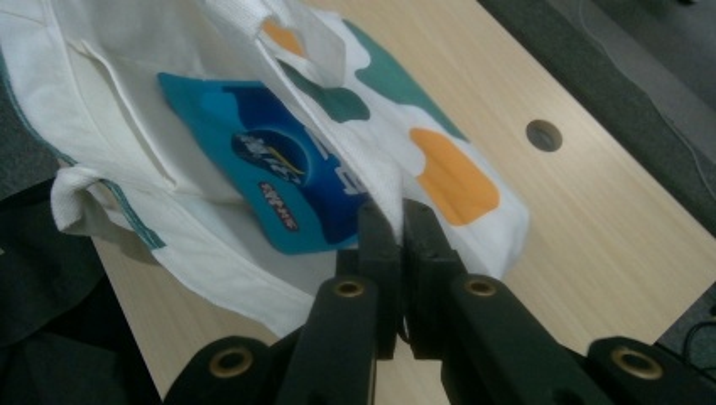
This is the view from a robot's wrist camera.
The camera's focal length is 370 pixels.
Query: Between point <92, 262> and point <394, 274>, which is further from where the shot was taken?
A. point <92, 262>
B. point <394, 274>
Result: A.
Query: Less than 30in between the lens and point <698, 243>?
A. Yes
B. No
Result: A.
Query: What's the camera depth reading for the table at pixel <608, 228>?
A. 17.0in
B. 4.3in
C. 8.5in
D. 2.1in
Result: A.
Query: Tell me the distance from the viewpoint to point <596, 174>.
A. 30.1in
B. 18.1in
Result: B.
Query: Are the camera and point <710, 194> separated by more than 100in?
A. Yes
B. No
Result: B.
Query: In terms of distance from the camera, does point <424, 383> exceed point <625, 107>?
A. No
B. Yes
Result: A.
Query: Work out how far point <596, 174> is from the table at pixel <608, 228>.
A. 2.8in
B. 2.0in
Result: A.
